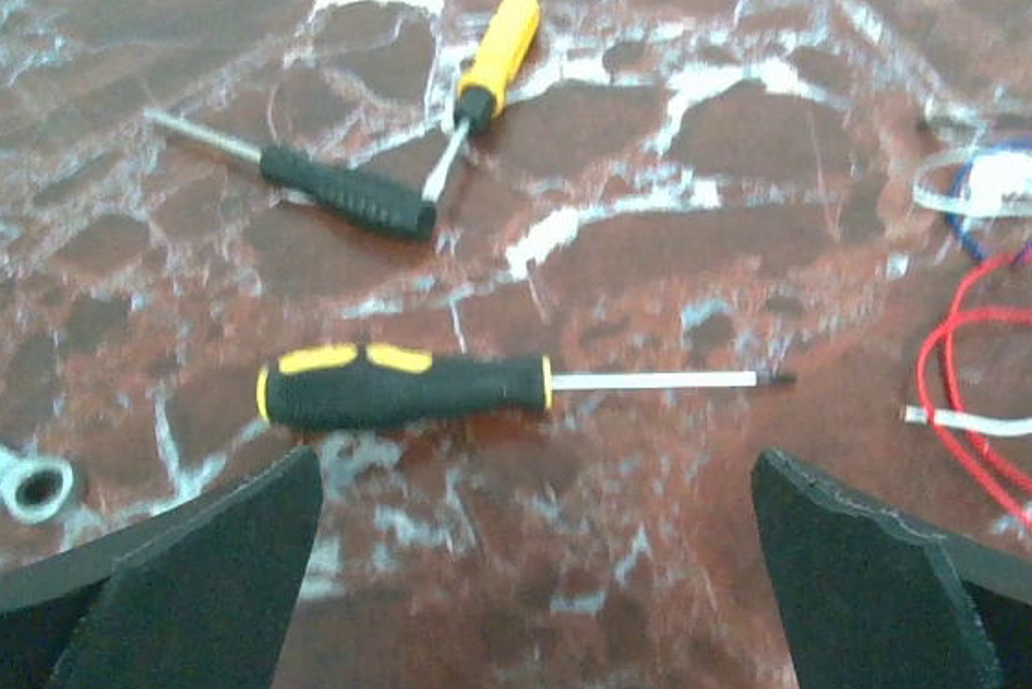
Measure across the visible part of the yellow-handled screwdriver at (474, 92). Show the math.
Physical size ≈ 1.9 cm
Edges: (458, 85), (503, 105)
Apparent size = sqrt((503 - 458)^2 + (105 - 85)^2) = 49 px
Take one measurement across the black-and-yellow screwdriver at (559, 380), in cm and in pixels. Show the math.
Physical size ≈ 15.7 cm
Edges: (257, 389), (786, 374)
Apparent size = sqrt((786 - 257)^2 + (389 - 374)^2) = 529 px
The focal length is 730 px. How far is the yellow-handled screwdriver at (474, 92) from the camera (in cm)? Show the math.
Distance from the camera = focal length * physical size / apparent size = 730 * 1.9 / 49 = 28.3 cm
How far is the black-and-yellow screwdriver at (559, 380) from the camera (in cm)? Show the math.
Distance from the camera = focal length * physical size / apparent size = 730 * 15.7 / 529 = 21.7 cm
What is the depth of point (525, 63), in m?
0.314
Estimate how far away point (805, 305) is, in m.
0.238
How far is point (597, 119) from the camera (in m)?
0.292
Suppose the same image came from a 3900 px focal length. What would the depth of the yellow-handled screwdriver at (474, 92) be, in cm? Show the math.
Distance from the camera = focal length * physical size / apparent size = 3900 * 1.9 / 49 = 151.2 cm
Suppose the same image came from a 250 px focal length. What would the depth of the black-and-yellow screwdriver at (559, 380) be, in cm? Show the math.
Distance from the camera = focal length * physical size / apparent size = 250 * 15.7 / 529 = 7.4 cm
